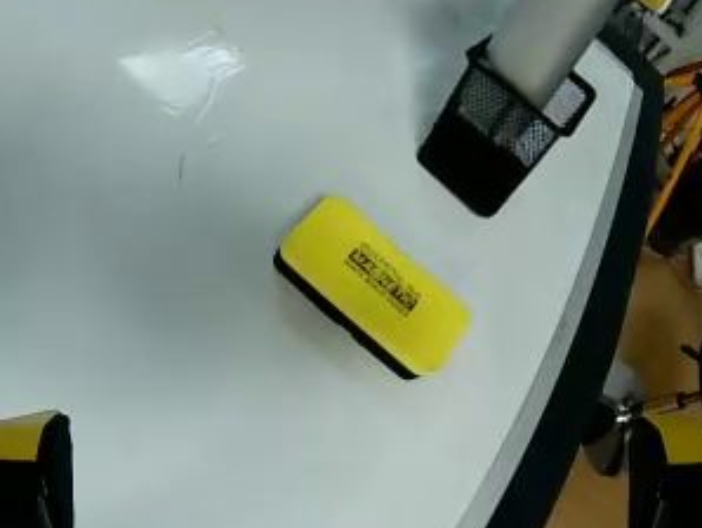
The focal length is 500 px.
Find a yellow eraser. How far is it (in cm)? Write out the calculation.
Location: (347, 267)
Edge pixels: (300, 224), (448, 356)
Size in pixels = √((448 − 300)² + (356 − 224)²) = 198 px
Real size ≈ 10.9 cm
Distance from the camera = focal length × real size / size in pixels = 500 × 10.9 / 198 = 27.5 cm
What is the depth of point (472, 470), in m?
0.26
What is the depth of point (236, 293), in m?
0.26
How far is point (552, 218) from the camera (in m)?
0.38
